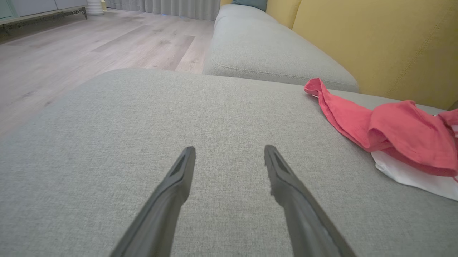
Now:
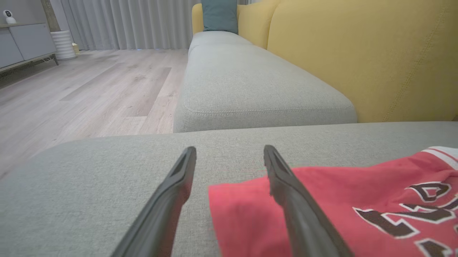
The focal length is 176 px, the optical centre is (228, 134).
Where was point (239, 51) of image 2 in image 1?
[265, 26]
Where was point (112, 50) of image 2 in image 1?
[138, 12]
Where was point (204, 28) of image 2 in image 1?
[233, 1]
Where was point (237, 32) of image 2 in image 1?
[264, 9]
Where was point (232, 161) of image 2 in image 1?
[253, 89]
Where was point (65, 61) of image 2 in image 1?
[93, 16]
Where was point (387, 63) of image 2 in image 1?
[394, 50]
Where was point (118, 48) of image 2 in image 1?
[143, 10]
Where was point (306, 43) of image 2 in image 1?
[330, 26]
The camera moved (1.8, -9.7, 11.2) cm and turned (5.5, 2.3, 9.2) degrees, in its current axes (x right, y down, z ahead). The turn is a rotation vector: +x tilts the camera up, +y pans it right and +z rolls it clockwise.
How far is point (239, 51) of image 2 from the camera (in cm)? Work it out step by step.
Same point in image 1: (265, 26)
Lens distortion: small
With the camera's turn undone = (265, 26) rotated by (-5.5, -2.3, -9.2) degrees = (241, 45)
Parallax in y = 45 - 51 = -6 px, too small to triangulate
Depth ≈ 97.5 cm
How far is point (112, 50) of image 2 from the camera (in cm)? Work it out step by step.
Same point in image 1: (138, 12)
Lens distortion: small
With the camera's turn undone = (138, 12) rotated by (-5.5, -2.3, -9.2) degrees = (118, 49)
Parallax in x = 118 - 112 = 6 px, too small to triangulate
Depth ≈ 302.0 cm
